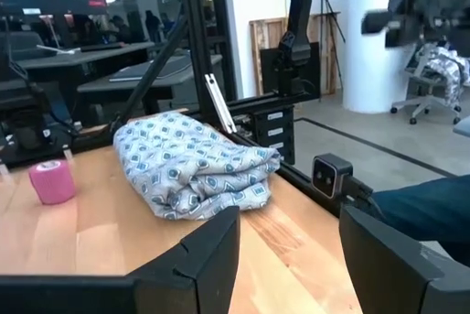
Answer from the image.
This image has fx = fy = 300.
What lateral offset separates the pink roll from the gripper's fingertips? (Unit: inches)
Answer:
12.0 inches left
Along the approach direction, how far must the gripper still advance to reach the pink roll? (Unit: inches)
Answer:
11.3 inches
